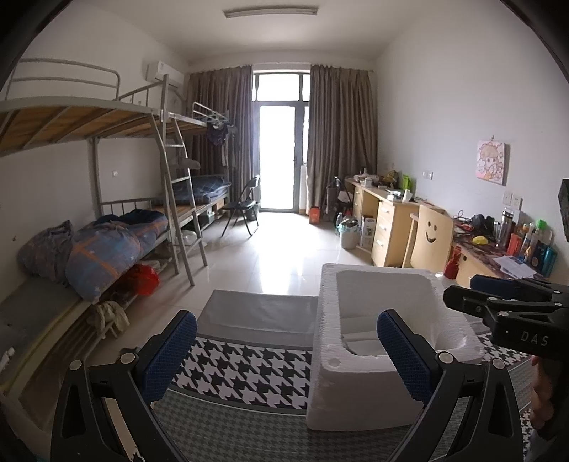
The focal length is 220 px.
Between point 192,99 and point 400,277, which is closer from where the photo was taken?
point 400,277

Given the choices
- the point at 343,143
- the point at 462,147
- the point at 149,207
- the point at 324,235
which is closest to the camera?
the point at 462,147

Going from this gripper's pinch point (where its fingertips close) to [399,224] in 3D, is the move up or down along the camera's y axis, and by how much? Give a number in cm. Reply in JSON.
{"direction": "up", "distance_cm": 21.7}

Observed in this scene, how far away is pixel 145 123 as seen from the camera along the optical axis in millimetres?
1373

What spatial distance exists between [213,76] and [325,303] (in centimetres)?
398.1

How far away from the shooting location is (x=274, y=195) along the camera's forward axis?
3635mm

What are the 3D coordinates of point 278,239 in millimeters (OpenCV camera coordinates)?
(-93, -94, 2649)

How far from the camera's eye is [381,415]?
0.561 ft

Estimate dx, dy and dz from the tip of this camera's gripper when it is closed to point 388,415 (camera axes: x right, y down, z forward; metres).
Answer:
(0.114, 0.153, 0.040)

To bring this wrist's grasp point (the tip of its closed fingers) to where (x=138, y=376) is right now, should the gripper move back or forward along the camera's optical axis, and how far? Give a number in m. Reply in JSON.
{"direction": "back", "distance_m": 0.076}

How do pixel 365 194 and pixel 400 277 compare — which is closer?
pixel 400 277

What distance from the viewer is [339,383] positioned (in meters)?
0.143

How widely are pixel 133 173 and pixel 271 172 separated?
2170 mm

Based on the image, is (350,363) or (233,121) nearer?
(350,363)

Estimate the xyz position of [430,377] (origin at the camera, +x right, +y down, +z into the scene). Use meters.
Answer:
(0.052, 0.047, 0.055)

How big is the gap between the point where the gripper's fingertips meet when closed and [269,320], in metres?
0.288

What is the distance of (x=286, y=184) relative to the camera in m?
3.556

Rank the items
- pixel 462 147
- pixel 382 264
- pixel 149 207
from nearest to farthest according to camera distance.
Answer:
pixel 462 147 < pixel 382 264 < pixel 149 207

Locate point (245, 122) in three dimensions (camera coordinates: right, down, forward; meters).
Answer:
(-0.642, -1.959, 2.980)

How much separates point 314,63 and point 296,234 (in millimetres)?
2795

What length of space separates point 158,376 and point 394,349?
0.339 feet

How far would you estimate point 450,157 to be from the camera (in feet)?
4.453

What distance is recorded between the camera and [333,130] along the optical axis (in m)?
3.008

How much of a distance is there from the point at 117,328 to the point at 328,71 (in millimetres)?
4079

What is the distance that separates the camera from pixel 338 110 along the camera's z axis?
9.466 feet

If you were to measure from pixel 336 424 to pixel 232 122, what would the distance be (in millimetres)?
3649

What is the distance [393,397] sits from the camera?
0.150 m
